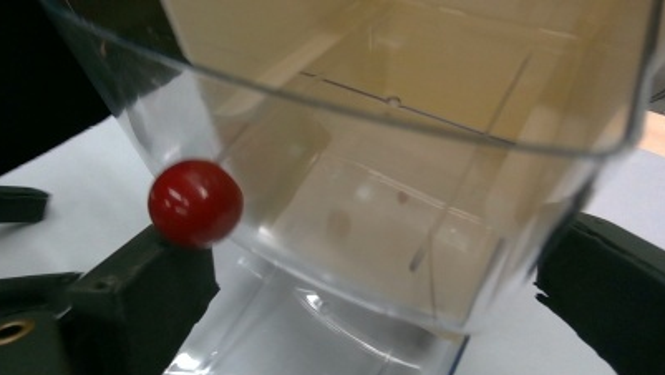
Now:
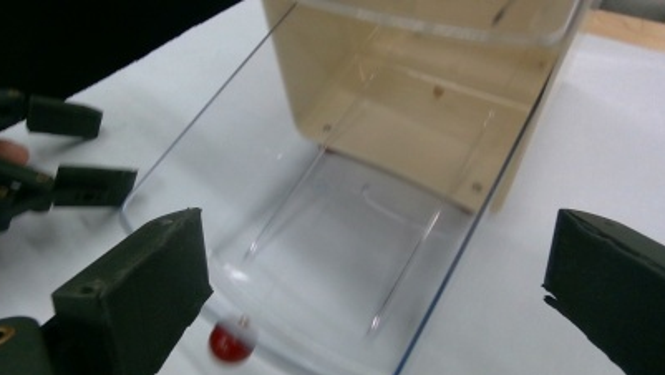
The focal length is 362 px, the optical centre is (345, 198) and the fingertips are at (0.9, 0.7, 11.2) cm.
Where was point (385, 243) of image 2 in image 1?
[344, 366]
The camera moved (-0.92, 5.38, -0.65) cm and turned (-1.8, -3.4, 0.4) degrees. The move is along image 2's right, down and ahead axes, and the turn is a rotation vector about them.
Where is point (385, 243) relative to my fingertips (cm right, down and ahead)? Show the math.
Same point in image 1: (344, 366)
Lens distortion: small
Corrected for the turn = (344, 366) rotated by (1.8, 3.4, -0.4) degrees = (366, 353)
Disparity in y = 353 - 243 = 110 px
Pixels from centre = 353 - 198 = 155 px
Depth = (focal length × move down - pixels from centre × move ahead) / disparity = (362 × 5.38 - 155 × (-0.65)) / 110 = (1947.56 - (-100.75)) / 110 = 2048.31 / 110 = 18.6 cm
Right of the camera = (x - centre x) × depth / focal length = (385 - 345) × 18.6 / 362 = 2.1 cm
Down from the camera = (y - centre y) × depth / focal length = (243 - 198) × 18.6 / 362 = 2.3 cm
From the fingertips = (right, down, depth) - fingertips = (2.1, 2.3, 18.6) - (0.9, 0.7, 11.2) = (1.2, 1.6, 7.4) cm
Between the fingers? no
